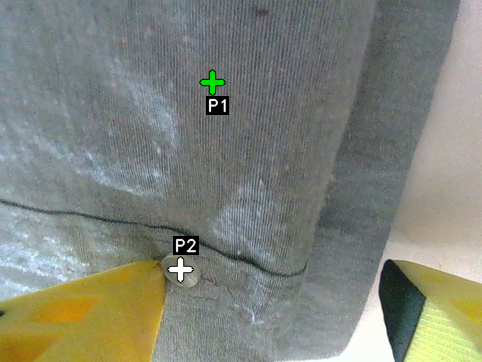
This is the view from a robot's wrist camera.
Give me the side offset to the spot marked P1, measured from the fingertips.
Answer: Left 1.3 centimeters.
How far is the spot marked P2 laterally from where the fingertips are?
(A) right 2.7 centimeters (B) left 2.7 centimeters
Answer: (B) left 2.7 centimeters
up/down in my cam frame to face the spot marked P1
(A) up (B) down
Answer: (A) up
